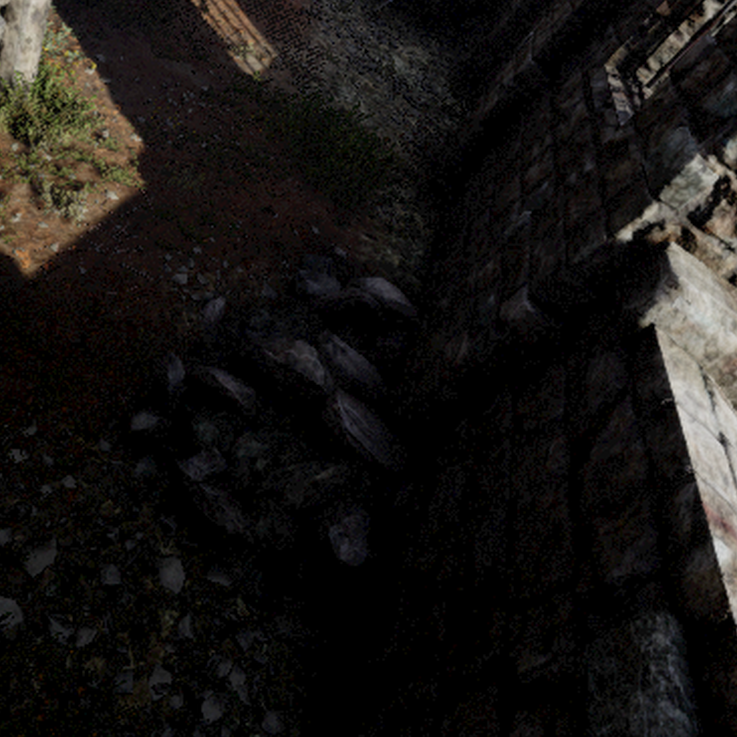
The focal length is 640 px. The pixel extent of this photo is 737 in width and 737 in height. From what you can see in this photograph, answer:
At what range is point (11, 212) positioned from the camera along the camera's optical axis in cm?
547

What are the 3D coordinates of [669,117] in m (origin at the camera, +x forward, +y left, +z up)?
(4.45, -1.91, 1.64)

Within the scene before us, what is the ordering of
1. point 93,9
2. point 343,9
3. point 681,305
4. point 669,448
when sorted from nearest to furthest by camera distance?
point 669,448 → point 681,305 → point 93,9 → point 343,9

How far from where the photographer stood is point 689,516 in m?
2.98

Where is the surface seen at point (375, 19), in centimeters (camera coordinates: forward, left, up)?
(1283, -9, 712)

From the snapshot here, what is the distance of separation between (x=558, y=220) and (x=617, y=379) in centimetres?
160

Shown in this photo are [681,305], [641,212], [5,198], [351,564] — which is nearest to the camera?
[681,305]

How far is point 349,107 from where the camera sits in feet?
33.4

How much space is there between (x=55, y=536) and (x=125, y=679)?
3.38 feet

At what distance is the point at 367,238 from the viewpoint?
8333 millimetres

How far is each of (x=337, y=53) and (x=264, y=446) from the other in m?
8.56

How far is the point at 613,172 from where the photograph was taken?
15.4ft

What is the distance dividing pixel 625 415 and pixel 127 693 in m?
3.38

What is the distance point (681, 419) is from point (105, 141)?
6053mm

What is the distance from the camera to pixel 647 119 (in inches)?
186

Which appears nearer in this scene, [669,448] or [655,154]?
[669,448]

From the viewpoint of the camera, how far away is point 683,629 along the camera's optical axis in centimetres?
271

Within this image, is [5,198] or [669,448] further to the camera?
[5,198]

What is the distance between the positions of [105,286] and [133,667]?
3.19m

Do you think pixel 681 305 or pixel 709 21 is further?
pixel 709 21

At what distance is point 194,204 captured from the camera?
6755 mm

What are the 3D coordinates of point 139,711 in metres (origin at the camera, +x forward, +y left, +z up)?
(4.00, 1.45, -2.14)

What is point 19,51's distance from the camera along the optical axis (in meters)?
5.61
